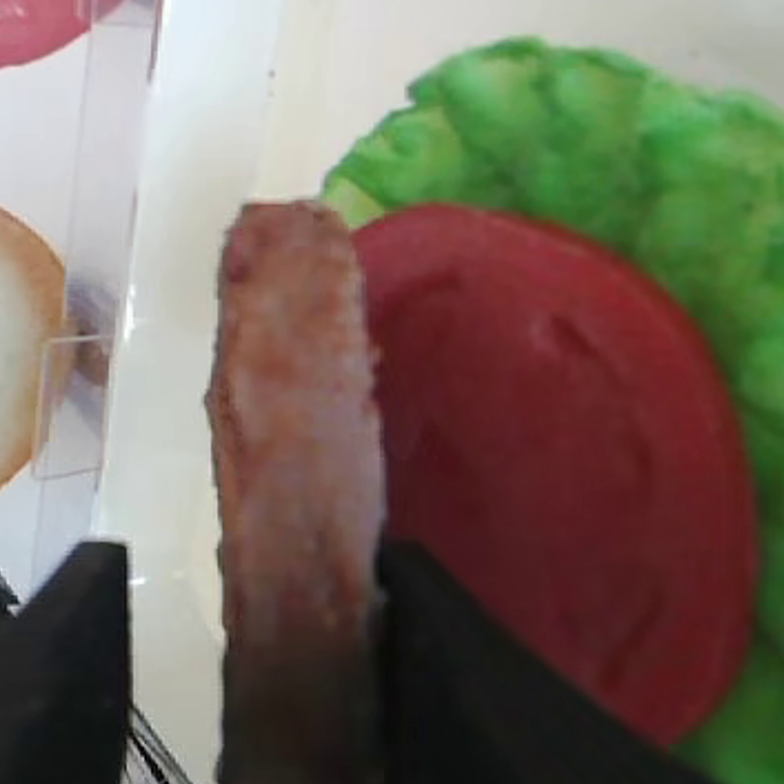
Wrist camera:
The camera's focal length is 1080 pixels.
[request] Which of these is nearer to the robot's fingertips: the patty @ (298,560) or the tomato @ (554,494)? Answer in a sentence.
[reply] The answer is the patty.
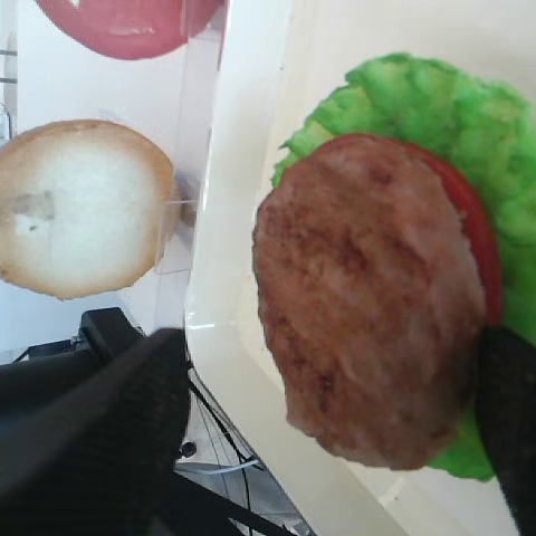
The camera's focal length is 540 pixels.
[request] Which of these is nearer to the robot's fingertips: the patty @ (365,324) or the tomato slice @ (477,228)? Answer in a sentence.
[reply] The answer is the patty.
